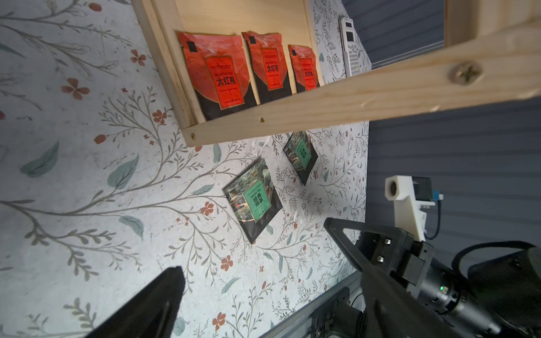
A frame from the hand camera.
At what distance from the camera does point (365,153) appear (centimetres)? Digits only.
67.0
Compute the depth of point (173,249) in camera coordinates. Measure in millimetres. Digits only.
193
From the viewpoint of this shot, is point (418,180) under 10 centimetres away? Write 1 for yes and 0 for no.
0
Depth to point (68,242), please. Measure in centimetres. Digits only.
13.9
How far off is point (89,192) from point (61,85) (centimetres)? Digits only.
7.5
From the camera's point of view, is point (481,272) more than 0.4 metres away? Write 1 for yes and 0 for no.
0
